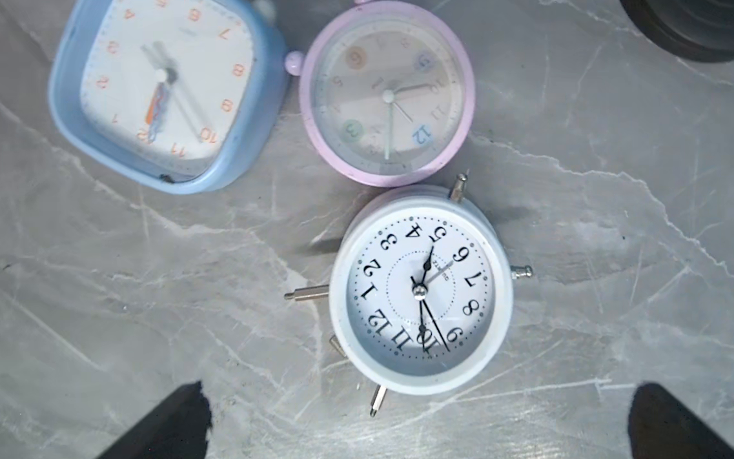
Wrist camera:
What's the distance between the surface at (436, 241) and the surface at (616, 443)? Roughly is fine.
15 centimetres.
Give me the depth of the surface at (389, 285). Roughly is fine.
20 centimetres.
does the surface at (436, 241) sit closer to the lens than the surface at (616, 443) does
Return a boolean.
True
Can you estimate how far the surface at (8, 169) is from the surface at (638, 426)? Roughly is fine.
30 centimetres.
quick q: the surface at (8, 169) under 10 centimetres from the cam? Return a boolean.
False
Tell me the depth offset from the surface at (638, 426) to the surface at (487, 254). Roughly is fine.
9 centimetres.
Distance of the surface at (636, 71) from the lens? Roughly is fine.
22 centimetres.
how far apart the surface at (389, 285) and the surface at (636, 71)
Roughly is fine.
18 centimetres.
